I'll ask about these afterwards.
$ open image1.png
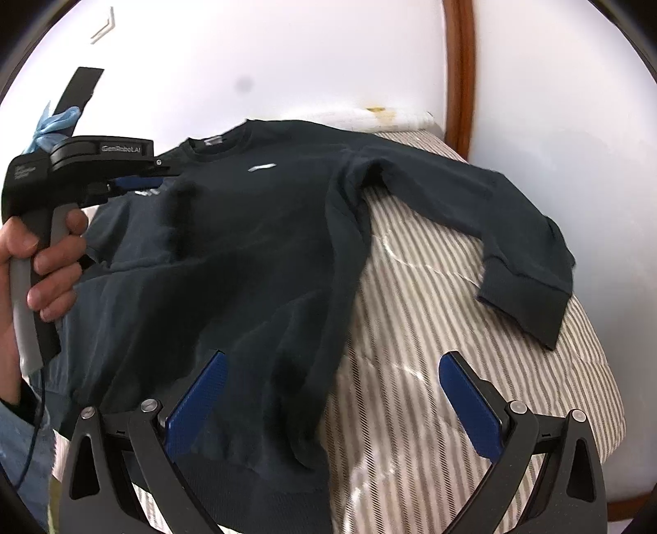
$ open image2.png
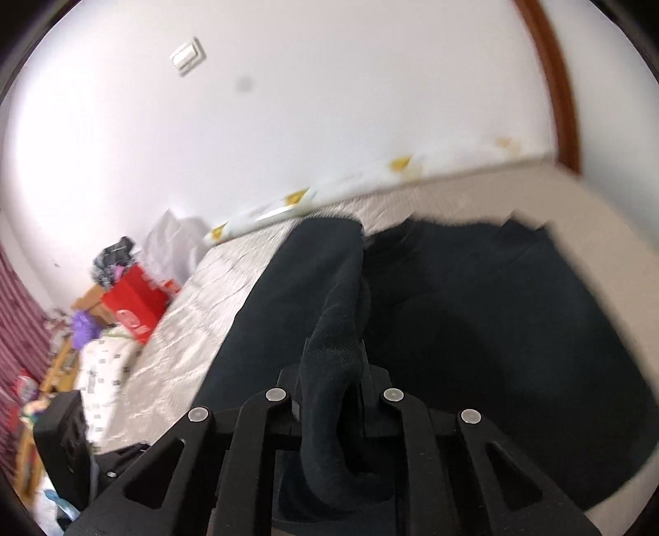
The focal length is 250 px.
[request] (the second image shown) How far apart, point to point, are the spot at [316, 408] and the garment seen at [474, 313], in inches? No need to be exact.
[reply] approx 7 inches
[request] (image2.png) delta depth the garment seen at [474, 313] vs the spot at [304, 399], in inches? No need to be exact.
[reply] By about 5 inches.
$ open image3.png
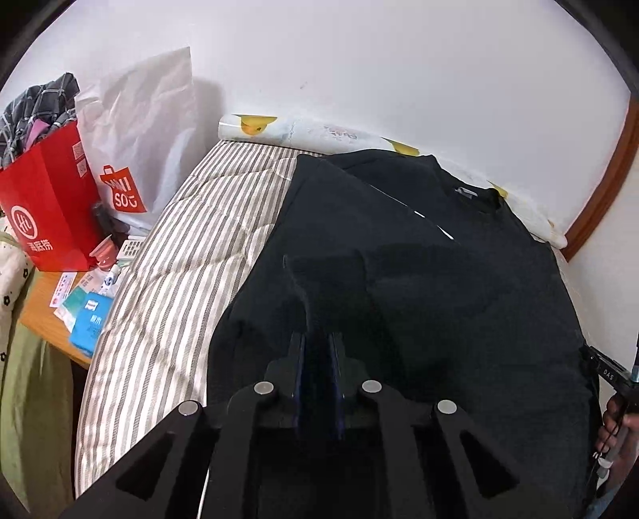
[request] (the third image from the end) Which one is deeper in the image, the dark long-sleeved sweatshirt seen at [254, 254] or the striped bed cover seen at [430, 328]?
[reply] The dark long-sleeved sweatshirt is further.
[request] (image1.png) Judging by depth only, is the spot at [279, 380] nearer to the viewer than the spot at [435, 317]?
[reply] Yes
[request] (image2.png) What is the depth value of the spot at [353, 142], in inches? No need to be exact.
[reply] It's roughly 20 inches from the lens.
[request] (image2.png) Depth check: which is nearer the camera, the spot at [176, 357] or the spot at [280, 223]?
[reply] The spot at [176, 357] sits closer.
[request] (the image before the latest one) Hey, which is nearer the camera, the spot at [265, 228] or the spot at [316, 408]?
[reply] The spot at [316, 408].
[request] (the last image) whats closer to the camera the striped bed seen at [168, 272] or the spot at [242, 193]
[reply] The striped bed seen at [168, 272] is the nearer one.
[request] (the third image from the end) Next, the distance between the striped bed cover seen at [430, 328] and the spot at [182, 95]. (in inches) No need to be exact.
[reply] About 27 inches, straight-line.
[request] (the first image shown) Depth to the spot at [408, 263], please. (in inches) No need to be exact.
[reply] I'd estimate 9 inches.
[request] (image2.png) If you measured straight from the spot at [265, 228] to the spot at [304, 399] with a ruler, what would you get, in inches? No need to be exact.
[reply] Just about 21 inches.
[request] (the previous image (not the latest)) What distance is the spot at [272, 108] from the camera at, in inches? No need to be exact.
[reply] It's 18 inches away.
